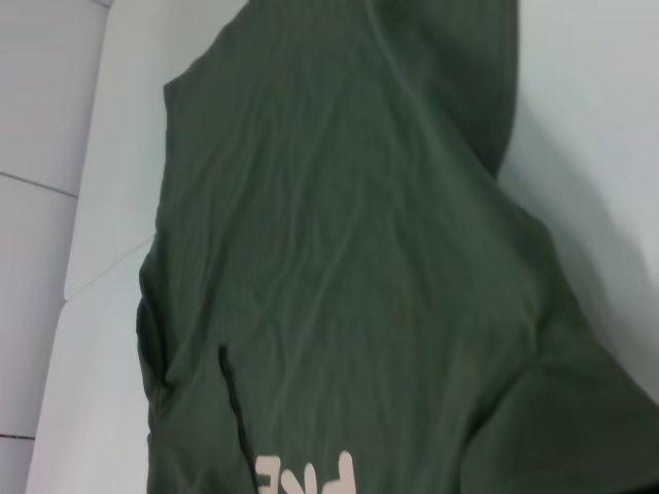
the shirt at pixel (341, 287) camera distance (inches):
17
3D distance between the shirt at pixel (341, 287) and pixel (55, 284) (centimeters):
81
